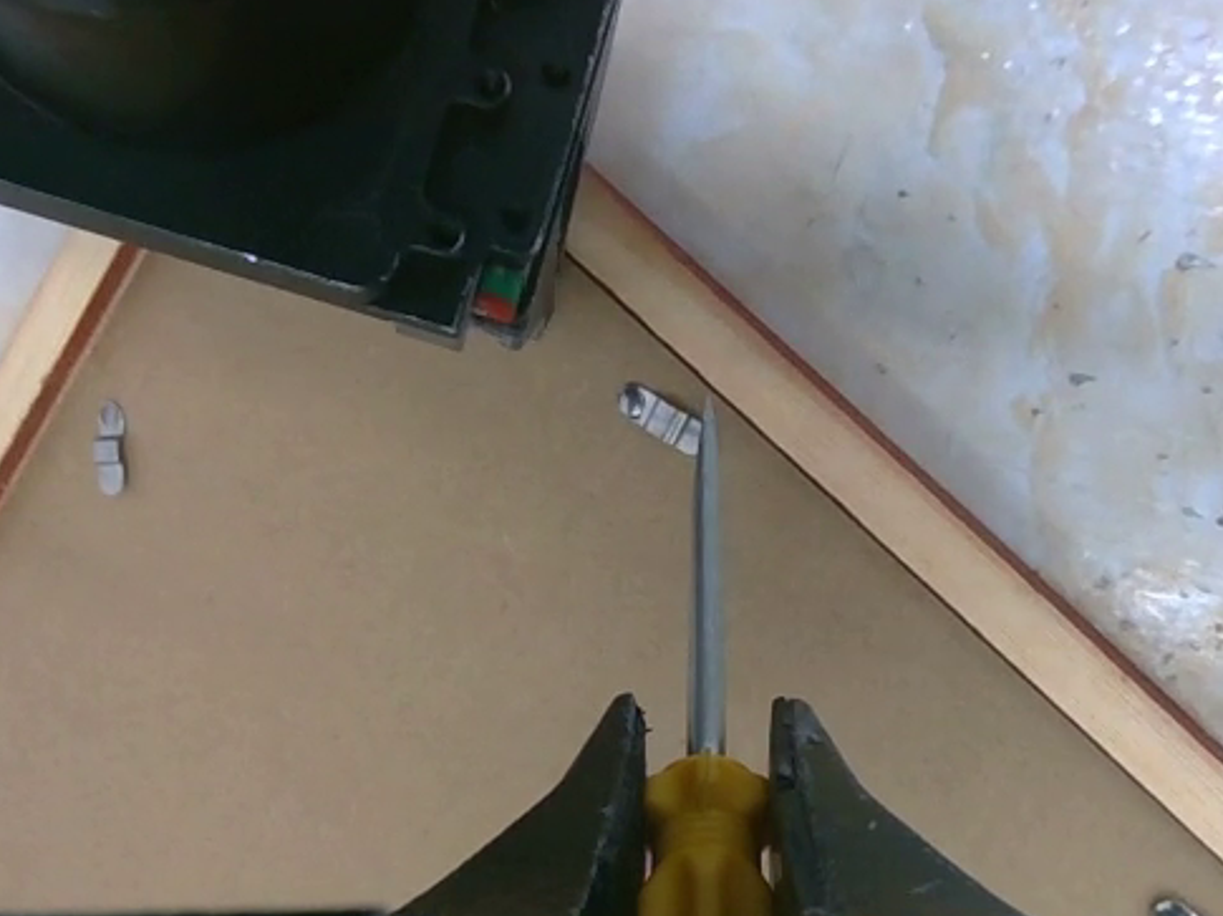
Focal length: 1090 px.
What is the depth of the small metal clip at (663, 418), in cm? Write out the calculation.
Actual size ~ 2.0 cm
Edge pixels: (619, 393), (698, 439)
Size in pixels = sqrt((698 - 619)**2 + (439 - 393)**2) = 91 px
Depth = focal length * actual size / size in pixels = 1090 * 2.0 / 91 = 24.0 cm
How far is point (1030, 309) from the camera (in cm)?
22.3
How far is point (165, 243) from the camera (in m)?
0.134
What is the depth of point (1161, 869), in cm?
23.0
